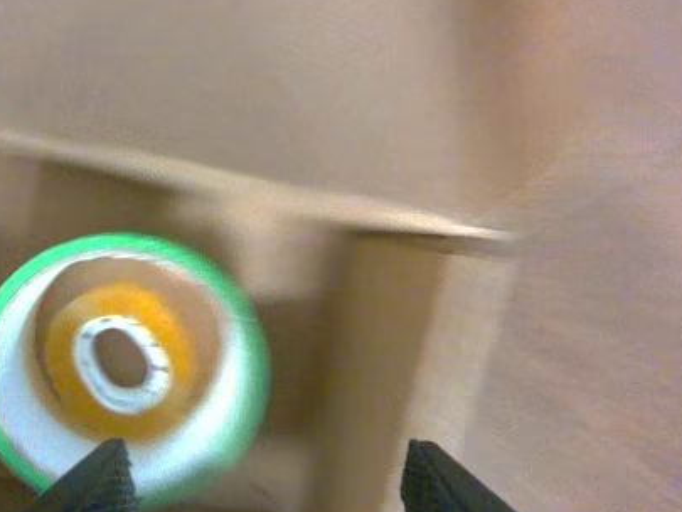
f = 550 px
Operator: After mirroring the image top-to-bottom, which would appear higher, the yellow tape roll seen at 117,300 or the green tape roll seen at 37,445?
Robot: The green tape roll
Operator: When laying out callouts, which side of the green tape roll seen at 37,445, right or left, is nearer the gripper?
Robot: Right
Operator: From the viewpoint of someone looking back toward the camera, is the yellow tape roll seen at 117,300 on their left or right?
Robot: Right
